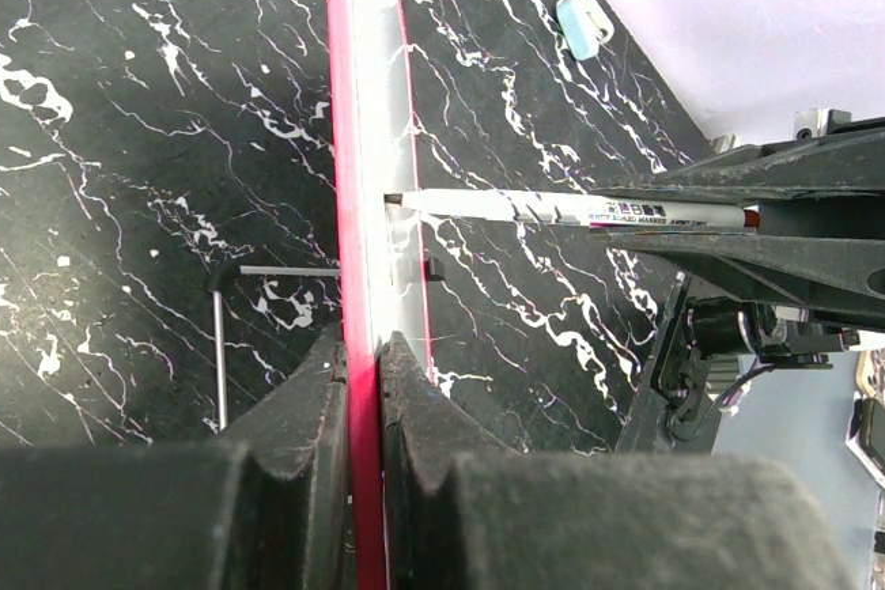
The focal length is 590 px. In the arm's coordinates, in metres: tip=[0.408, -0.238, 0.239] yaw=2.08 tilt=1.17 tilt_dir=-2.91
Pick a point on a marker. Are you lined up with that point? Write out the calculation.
Marker: at (578, 210)
Going straight down, the gripper lands at: (153, 369)
Error right in the image: about 0.078 m
Error up in the image: about 0.046 m
Image right, in the arm's axes = (cos(yaw), sin(yaw)) = (cos(2.08), sin(2.08)) = (-0.487, 0.873)
Image up, in the arm's axes = (-sin(yaw), cos(yaw)) = (-0.873, -0.487)
Move = error right * image right + error up * image up = 0.078 * (-0.487, 0.873) + 0.046 * (-0.873, -0.487) = (-0.078, 0.046) m
Goal = tip + move = (0.408, -0.238) + (-0.078, 0.046) = (0.330, -0.192) m
Distance to move = sqrt((-0.078)^2 + 0.046^2) = 0.091 m
Lined up (within 0.02 m)? 0.091 >= 0.02, so no
